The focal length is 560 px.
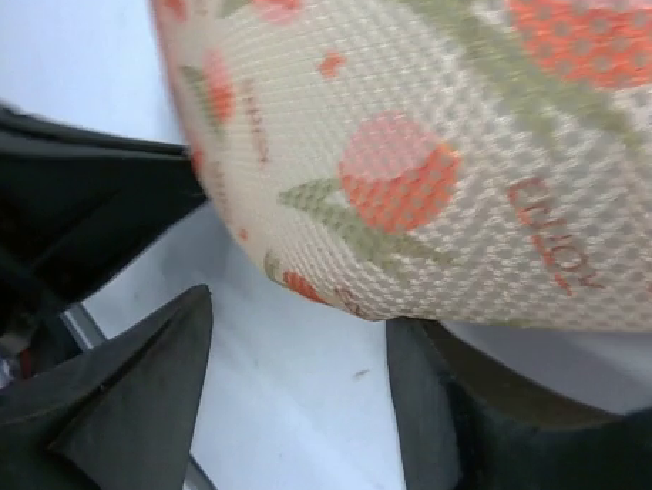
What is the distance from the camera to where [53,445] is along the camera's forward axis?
6.1cm

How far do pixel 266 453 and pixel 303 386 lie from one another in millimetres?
43

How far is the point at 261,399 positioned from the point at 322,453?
0.124 ft

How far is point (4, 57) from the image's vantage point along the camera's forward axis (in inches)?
17.28

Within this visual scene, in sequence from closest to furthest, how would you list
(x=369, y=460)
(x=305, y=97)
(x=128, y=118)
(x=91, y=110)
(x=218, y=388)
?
(x=305, y=97) → (x=369, y=460) → (x=218, y=388) → (x=128, y=118) → (x=91, y=110)

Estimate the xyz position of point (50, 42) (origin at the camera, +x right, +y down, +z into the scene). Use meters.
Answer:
(-0.185, -0.136, 0.366)

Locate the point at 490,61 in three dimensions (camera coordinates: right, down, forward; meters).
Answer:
(0.025, -0.028, 0.086)

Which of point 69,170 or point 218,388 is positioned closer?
point 69,170

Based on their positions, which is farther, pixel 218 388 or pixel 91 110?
pixel 91 110

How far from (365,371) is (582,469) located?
15.1 centimetres

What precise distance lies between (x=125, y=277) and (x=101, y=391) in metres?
0.25

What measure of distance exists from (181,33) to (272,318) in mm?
112

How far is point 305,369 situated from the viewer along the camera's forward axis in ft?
0.70

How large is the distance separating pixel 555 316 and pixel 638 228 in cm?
2.7

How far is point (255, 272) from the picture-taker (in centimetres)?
23.0

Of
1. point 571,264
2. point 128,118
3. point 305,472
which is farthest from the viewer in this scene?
point 128,118

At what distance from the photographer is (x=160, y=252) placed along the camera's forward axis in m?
0.29

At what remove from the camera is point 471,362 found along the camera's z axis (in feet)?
0.31

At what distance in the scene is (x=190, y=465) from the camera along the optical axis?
28.6 centimetres

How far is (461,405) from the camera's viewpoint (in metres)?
0.08

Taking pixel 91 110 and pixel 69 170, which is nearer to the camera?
pixel 69 170

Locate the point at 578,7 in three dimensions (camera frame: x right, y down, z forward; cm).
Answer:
(3.4, -3.2, 7.4)

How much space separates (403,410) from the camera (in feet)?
0.38
